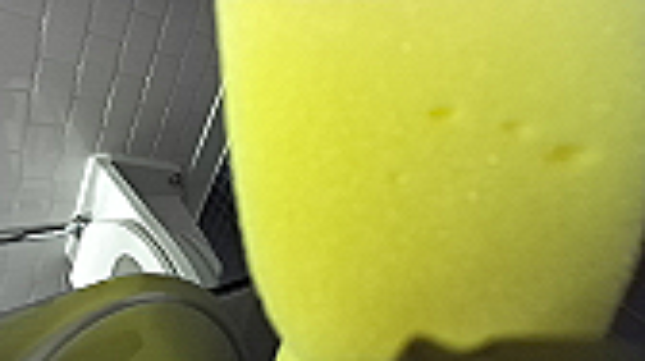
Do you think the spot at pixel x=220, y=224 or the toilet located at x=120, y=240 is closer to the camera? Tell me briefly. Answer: The toilet located at x=120, y=240.
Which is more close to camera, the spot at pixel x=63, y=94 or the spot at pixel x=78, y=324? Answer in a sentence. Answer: The spot at pixel x=78, y=324 is nearer.
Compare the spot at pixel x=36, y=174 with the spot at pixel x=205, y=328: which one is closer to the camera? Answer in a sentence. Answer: The spot at pixel x=205, y=328 sits closer.
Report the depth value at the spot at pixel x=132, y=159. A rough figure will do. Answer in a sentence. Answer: It's about 95 centimetres away.
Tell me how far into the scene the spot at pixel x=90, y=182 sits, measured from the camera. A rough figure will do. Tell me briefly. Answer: Roughly 88 centimetres from the viewpoint.
